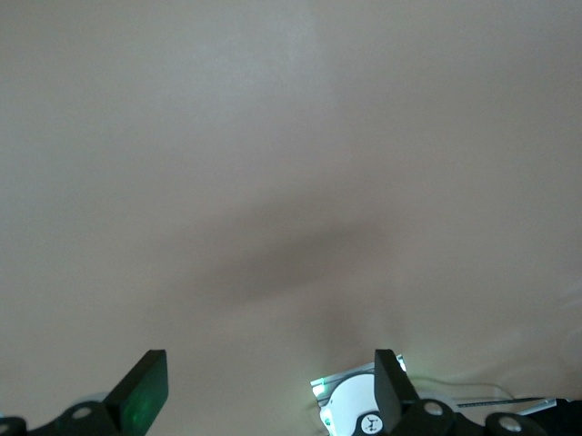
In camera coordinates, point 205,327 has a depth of 25.0in.
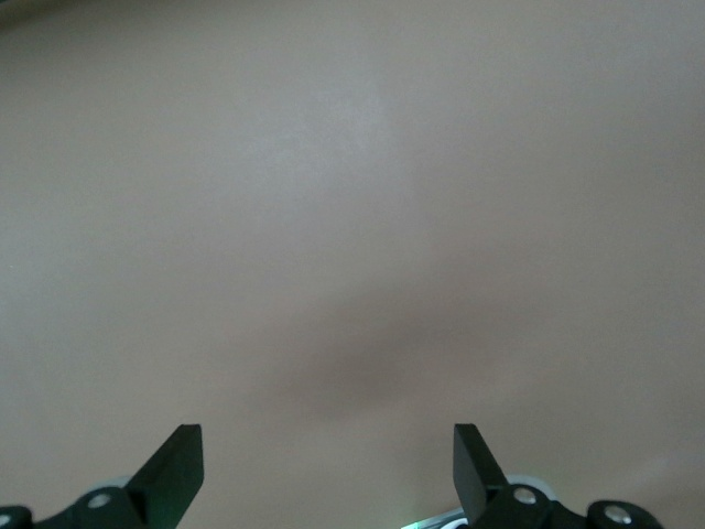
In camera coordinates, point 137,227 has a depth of 23.5in.
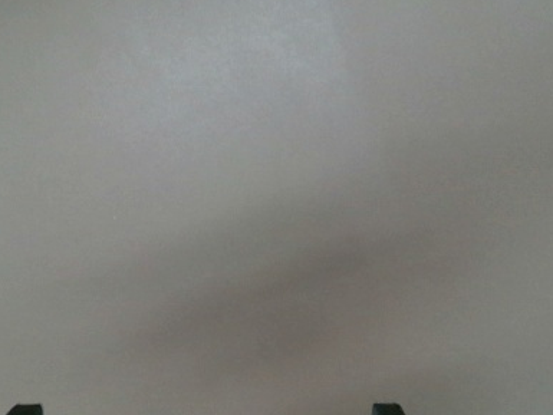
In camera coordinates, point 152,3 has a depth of 20.6in.
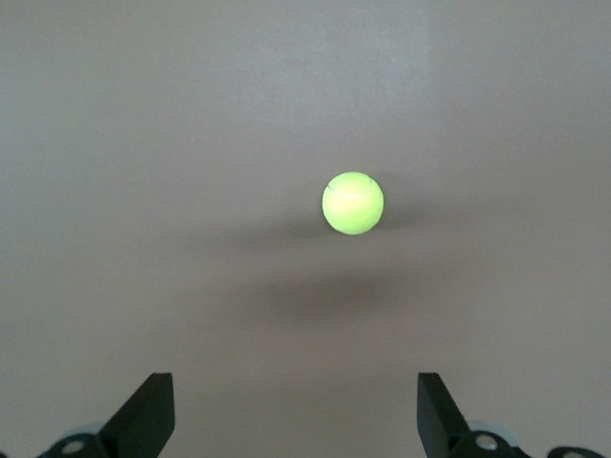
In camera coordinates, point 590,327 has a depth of 18.8in.
